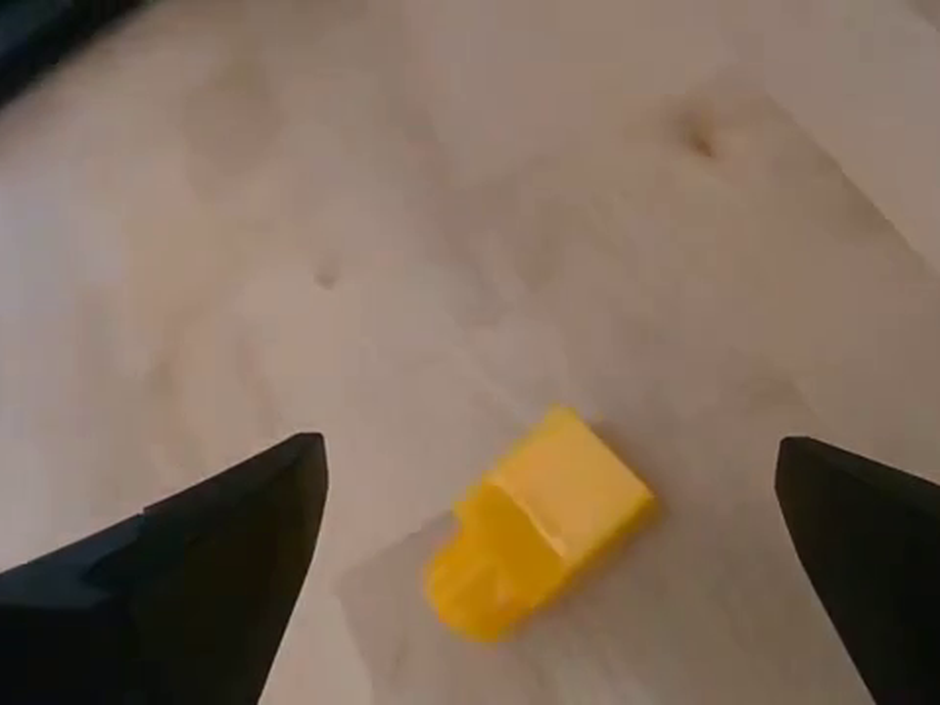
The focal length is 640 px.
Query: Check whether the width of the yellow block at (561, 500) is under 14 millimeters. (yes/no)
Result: no
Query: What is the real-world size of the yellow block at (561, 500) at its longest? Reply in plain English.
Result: The overall length of the yellow block at (561, 500) works out to 57 millimeters.
